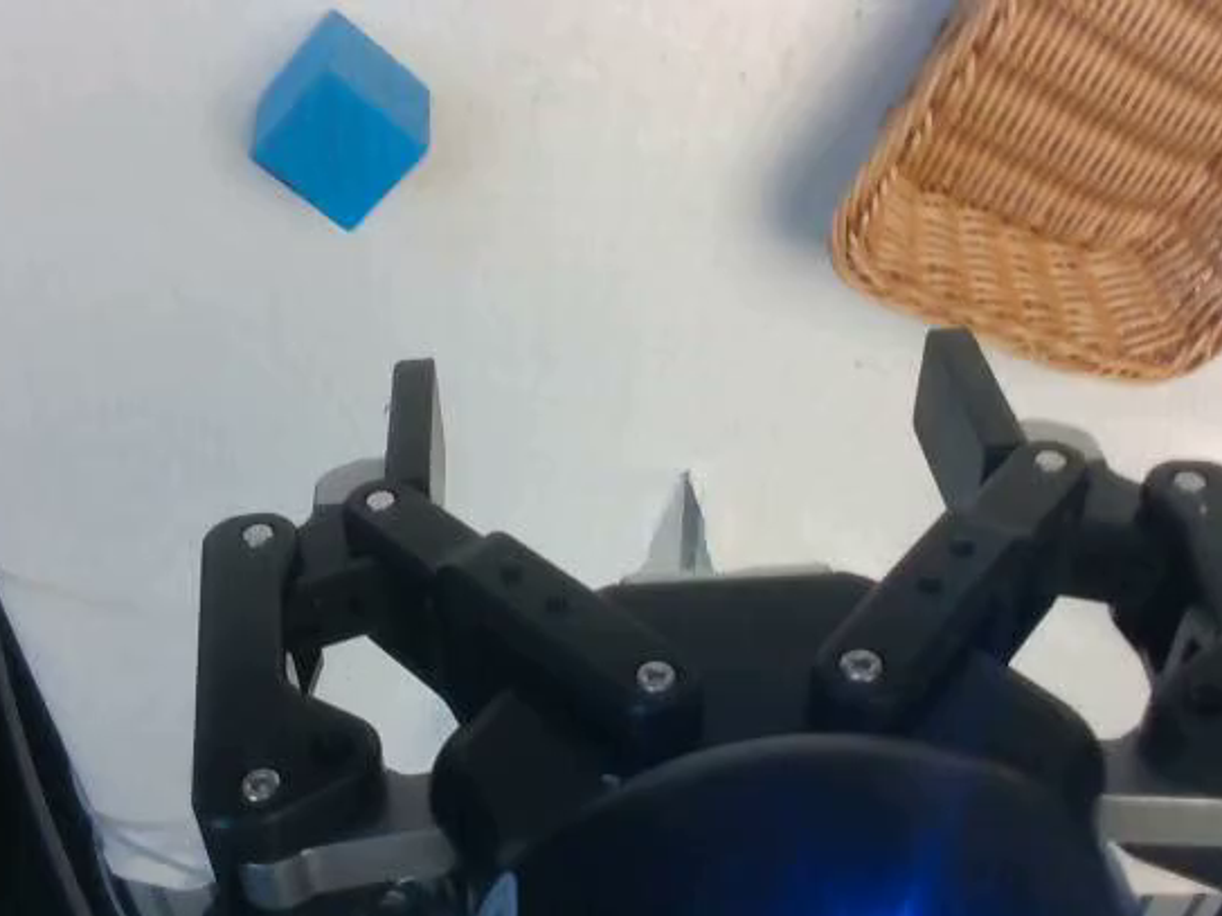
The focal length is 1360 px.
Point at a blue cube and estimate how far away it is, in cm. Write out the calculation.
Position in the image: (345, 118)
Edge pixels: (287, 187), (395, 60)
Apparent span = sqrt((395 - 287)^2 + (187 - 60)^2) = 167 px
Real span ≈ 6.7 cm
Distance = focal length * real span / apparent span = 1360 * 6.7 / 167 = 54.6 cm
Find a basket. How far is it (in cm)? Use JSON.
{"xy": [1049, 203], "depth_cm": 58.0}
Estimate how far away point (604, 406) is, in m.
0.673
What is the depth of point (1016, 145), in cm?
55.9
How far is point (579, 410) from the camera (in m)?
0.674
